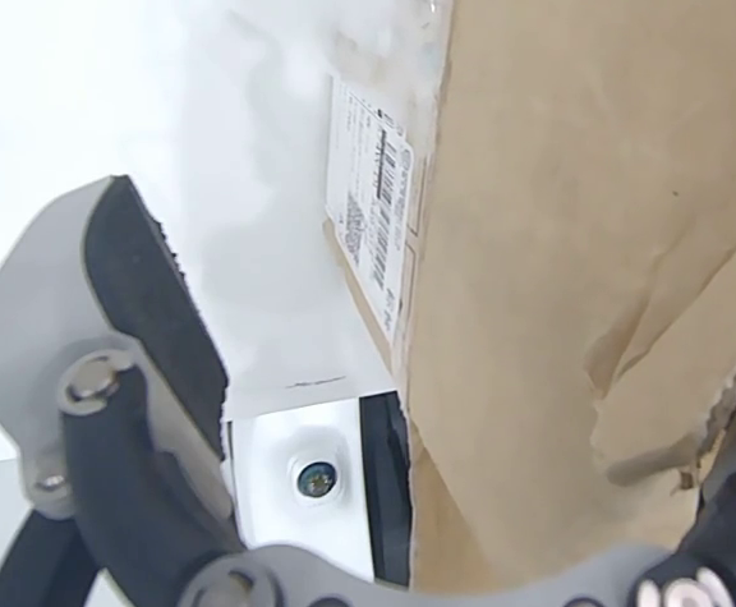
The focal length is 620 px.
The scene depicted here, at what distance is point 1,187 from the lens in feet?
1.01

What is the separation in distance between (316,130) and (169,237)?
9.5 cm

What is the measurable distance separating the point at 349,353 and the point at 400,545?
587 mm

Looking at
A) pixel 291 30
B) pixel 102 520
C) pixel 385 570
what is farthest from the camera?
pixel 385 570

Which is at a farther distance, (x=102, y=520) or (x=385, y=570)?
(x=385, y=570)

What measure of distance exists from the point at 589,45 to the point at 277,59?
232mm

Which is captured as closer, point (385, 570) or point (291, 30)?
point (291, 30)

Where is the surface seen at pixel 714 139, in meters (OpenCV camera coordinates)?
(0.050, -0.023, 0.080)

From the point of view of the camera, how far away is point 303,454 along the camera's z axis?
2.523 feet

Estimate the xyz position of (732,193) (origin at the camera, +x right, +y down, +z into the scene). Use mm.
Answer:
(52, -15, 79)

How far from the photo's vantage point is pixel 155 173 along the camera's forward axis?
1.048ft

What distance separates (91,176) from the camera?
1.027ft

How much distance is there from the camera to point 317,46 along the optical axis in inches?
12.00

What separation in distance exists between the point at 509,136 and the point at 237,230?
0.773 ft

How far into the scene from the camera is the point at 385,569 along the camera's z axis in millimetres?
910

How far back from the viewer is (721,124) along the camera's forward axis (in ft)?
0.26

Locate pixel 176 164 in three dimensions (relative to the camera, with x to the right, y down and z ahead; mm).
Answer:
(-97, -71, 320)

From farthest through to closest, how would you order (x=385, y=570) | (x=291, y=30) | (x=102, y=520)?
(x=385, y=570)
(x=291, y=30)
(x=102, y=520)

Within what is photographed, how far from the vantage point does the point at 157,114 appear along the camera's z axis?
1.001 feet

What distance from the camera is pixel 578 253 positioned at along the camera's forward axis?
0.372 feet

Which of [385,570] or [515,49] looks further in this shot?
[385,570]

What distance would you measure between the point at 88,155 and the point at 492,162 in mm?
238

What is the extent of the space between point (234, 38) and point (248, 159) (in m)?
0.06
